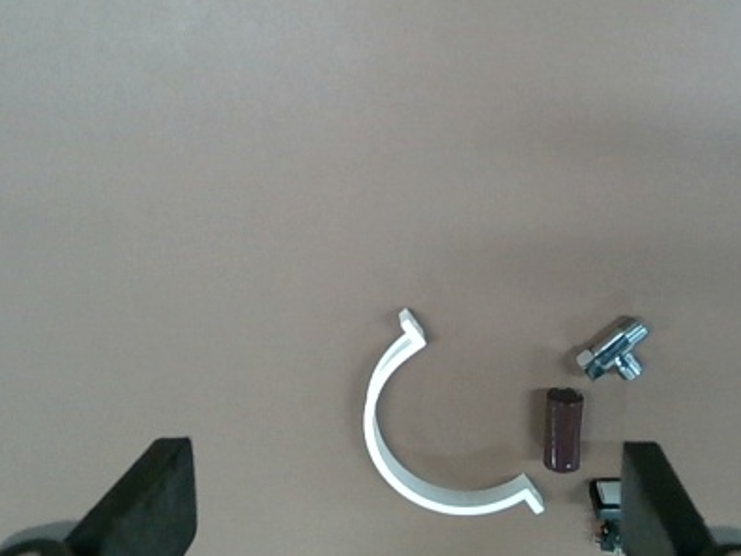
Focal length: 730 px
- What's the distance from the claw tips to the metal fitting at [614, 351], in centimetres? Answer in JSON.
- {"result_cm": 43}
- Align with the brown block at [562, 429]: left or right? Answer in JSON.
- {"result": "right"}
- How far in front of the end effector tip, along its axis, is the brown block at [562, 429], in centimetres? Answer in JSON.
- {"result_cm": 40}
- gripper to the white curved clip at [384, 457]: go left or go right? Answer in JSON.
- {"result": "left"}
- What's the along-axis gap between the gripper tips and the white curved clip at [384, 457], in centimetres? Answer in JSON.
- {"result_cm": 40}
